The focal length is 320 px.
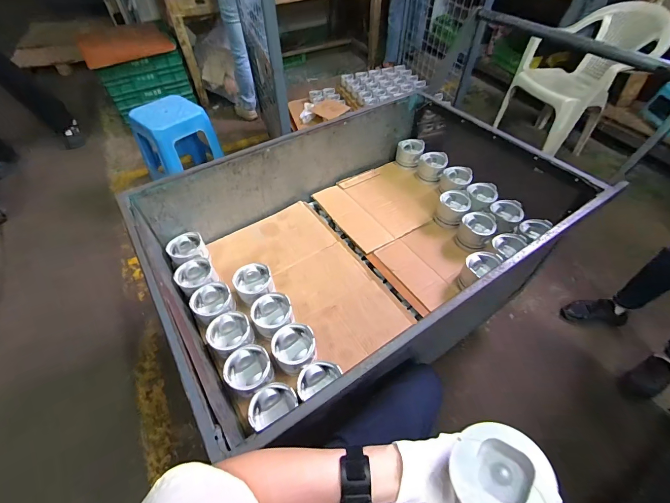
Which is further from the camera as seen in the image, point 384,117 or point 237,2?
point 237,2

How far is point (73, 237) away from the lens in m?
1.885

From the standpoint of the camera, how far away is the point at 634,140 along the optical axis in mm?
1977

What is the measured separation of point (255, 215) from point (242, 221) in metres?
0.055

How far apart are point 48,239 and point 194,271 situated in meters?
1.469

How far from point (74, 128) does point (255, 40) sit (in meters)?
1.388

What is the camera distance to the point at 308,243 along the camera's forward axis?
1.080 meters

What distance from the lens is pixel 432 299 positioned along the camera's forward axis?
919 millimetres

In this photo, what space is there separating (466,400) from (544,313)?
560 mm

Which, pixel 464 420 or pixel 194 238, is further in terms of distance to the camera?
pixel 464 420

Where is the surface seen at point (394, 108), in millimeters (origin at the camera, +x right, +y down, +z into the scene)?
(226, -537, 1210)

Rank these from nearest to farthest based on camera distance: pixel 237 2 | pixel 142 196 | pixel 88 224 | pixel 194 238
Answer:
pixel 142 196 → pixel 194 238 → pixel 237 2 → pixel 88 224

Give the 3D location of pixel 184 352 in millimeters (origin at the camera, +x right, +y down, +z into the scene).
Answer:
(-267, 180, 570)

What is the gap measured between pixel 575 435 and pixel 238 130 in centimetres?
271.1

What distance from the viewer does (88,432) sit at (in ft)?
3.768

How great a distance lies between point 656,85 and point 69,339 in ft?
10.243

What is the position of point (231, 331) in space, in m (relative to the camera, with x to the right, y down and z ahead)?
(-0.262, 0.204, 0.812)

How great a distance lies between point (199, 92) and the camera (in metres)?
2.398

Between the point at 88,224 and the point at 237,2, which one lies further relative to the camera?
the point at 88,224

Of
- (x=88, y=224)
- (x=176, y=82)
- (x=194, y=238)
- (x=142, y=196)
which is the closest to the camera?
(x=142, y=196)

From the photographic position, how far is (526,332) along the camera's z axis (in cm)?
121.7

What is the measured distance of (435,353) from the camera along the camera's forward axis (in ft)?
4.138

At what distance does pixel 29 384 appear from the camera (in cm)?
106.3
